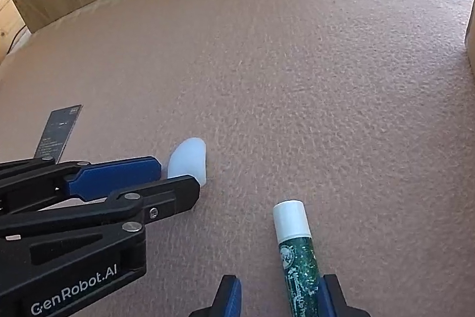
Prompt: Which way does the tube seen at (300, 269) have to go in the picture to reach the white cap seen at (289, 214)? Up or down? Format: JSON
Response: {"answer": "up"}

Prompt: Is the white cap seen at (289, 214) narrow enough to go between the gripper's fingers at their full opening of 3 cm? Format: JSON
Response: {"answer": true}

